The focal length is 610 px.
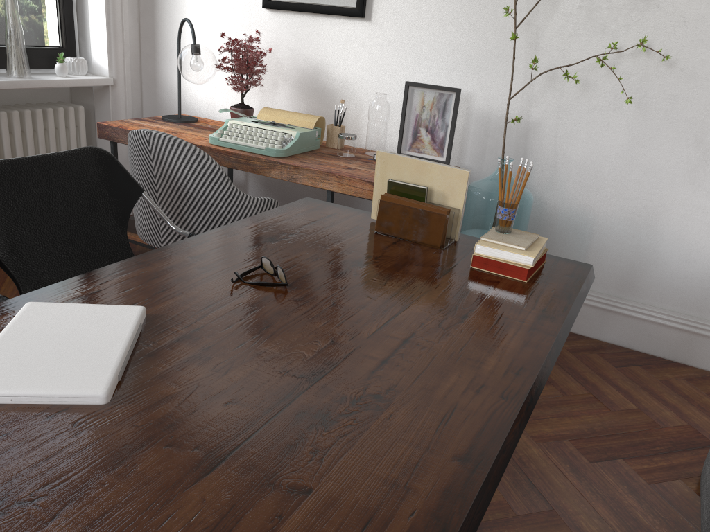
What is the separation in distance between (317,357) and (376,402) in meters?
0.17

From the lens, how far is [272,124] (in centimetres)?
315

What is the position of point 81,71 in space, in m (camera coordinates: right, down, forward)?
(-1.67, -1.27, 3.75)

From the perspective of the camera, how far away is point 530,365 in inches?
47.7

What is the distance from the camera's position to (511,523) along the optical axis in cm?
185

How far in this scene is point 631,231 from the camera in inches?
115

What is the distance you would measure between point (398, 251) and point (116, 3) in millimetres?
2927

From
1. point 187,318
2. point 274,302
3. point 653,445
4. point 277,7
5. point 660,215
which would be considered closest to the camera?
point 187,318

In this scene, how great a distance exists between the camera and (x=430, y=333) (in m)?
1.30

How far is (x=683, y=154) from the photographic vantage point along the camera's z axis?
2.72 meters

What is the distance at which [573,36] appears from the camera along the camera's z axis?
110 inches

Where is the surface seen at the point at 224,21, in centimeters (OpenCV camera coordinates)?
(-77, -152, 361)

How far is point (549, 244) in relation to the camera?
311 centimetres

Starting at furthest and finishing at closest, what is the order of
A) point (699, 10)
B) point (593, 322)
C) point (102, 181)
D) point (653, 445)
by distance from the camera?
1. point (593, 322)
2. point (699, 10)
3. point (653, 445)
4. point (102, 181)

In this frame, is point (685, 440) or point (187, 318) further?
point (685, 440)

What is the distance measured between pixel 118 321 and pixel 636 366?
2.47 m

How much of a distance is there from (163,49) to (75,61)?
0.53 metres

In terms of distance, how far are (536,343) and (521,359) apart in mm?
88

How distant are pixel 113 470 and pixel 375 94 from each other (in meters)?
2.81

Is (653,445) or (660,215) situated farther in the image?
(660,215)

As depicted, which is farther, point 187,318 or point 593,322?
point 593,322

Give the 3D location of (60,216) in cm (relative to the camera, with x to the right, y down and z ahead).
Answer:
(-95, -20, 198)

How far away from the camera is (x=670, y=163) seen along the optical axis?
2.75 metres
